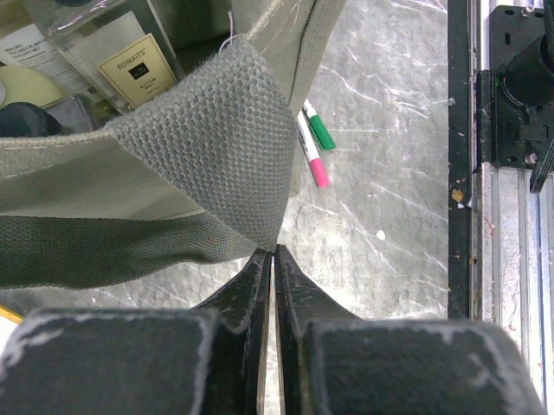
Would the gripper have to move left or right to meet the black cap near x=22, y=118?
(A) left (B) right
A

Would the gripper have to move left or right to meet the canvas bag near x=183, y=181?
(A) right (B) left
B

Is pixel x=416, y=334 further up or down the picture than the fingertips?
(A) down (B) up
A

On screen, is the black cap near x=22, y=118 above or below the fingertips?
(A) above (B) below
A

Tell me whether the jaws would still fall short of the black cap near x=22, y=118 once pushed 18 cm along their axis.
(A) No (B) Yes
A

